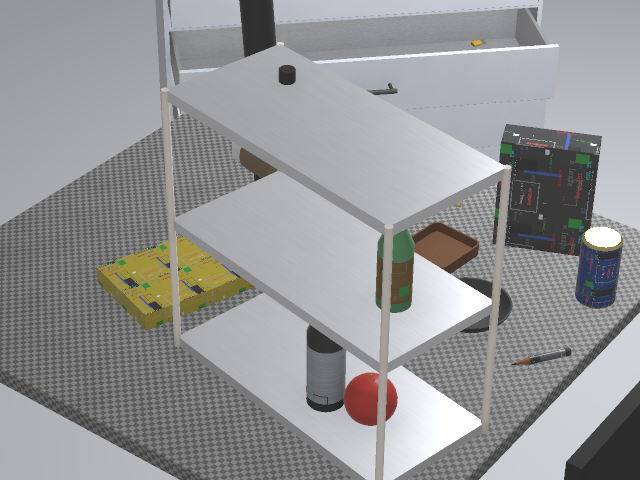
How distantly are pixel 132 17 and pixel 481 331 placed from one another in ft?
8.584

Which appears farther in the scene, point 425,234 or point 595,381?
point 595,381

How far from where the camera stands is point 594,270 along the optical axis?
8.486 ft

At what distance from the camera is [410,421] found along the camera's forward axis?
237.1cm

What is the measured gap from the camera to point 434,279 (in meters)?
2.288

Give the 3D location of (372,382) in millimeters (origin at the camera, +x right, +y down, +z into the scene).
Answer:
(76, 206, 2330)

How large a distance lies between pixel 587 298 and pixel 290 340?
493mm

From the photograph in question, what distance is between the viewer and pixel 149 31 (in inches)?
189.61

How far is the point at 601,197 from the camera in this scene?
4.083 m

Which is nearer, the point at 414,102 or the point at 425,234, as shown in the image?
the point at 425,234

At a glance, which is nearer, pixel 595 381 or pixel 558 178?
pixel 558 178

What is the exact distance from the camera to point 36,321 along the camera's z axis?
2.590 m

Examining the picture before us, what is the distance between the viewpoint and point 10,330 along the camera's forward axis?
8.432ft

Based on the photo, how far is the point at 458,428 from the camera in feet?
7.738

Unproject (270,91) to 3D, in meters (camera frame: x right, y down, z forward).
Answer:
(-0.070, -0.210, 2.283)

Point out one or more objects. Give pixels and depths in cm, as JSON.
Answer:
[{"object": "marker", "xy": [545, 357], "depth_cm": 250.9}, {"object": "box", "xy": [548, 188], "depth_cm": 269.4}]

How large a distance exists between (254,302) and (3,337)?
402mm

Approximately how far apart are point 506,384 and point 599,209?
1648 millimetres
